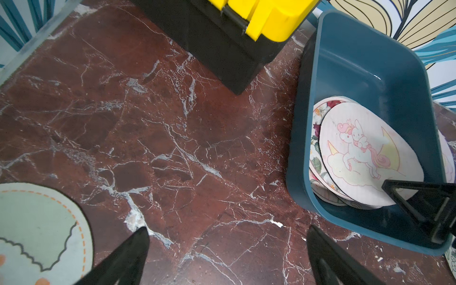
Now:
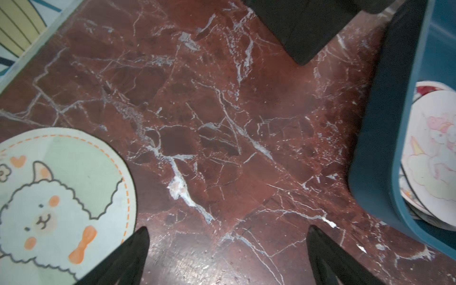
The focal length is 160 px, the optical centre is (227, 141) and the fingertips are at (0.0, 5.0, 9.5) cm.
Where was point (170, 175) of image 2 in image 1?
[126, 209]
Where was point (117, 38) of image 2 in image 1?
[65, 90]
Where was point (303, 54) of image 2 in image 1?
[236, 87]
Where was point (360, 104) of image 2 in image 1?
[289, 120]
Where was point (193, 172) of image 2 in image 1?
[149, 202]
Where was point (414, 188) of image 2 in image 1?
[335, 181]
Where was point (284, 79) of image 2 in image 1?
[225, 108]
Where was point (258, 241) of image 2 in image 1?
[216, 254]
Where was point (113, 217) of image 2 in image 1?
[67, 263]
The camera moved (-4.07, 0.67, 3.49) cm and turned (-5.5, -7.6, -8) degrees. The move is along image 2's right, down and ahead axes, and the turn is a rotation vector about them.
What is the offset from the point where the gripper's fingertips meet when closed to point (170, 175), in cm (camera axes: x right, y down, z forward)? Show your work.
In image 1: (126, 209)
Lens distortion: small
With the camera's turn undone = (126, 209) rotated by (5.5, 7.6, 8) degrees = (150, 176)
Disparity in x = 150 - 170 = -20 px
Pixels from centre = 150 - 227 = -77 px
Depth = (focal length × move right - pixels from centre × move ahead) / disparity = (160 × (-4.07) - (-77) × 3.49) / (-20) = (-651.2 - (-268.73)) / (-20) = -382.47 / (-20) = 19.1 cm
Right of the camera ≈ -6.9 cm
Down from the camera ≈ 3.8 cm
Offset = (right, down, depth) - fingertips = (-6.9, 3.8, 19.1) - (0.0, 5.0, 9.5) = (-6.9, -1.2, 9.6) cm
Between the fingers? no
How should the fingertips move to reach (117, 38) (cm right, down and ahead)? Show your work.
In image 1: (65, 90)
Lens distortion: small, but non-square pixels can throw off triangulation
Depth ≈ 20.6 cm
Right of the camera ≈ -14.2 cm
Down from the camera ≈ -12.5 cm
Offset = (right, down, depth) - fingertips = (-14.2, -12.5, 20.6) - (0.0, 5.0, 9.5) = (-14.2, -17.5, 11.1) cm
Between the fingers? no
